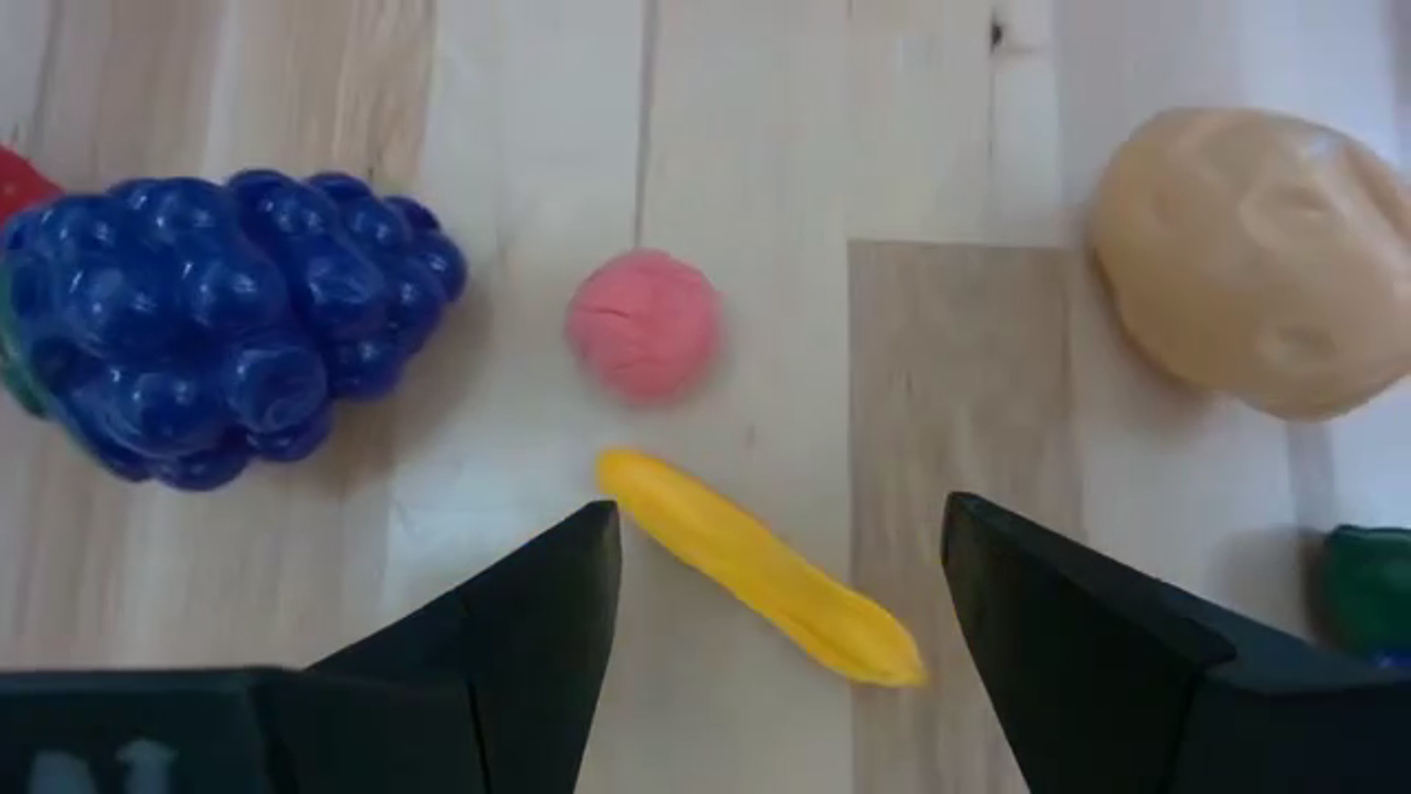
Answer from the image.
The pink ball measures 1 inch across.
